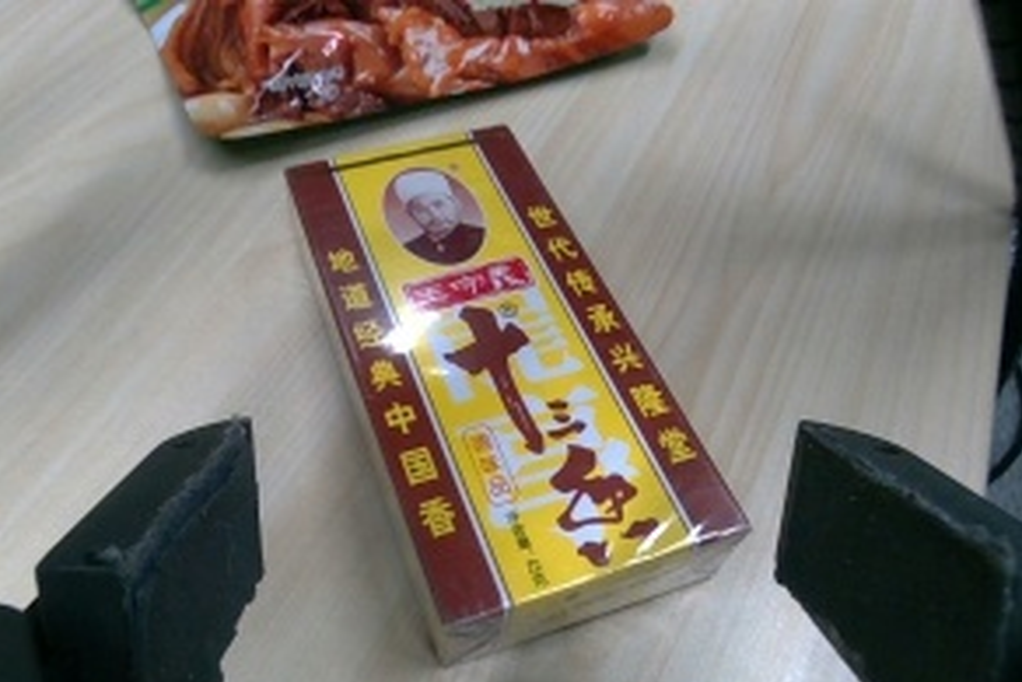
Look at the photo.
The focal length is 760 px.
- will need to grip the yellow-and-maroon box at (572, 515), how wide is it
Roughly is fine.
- 6 cm.
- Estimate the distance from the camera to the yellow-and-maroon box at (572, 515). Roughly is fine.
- 14 cm.
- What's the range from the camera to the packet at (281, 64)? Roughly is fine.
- 23 cm.
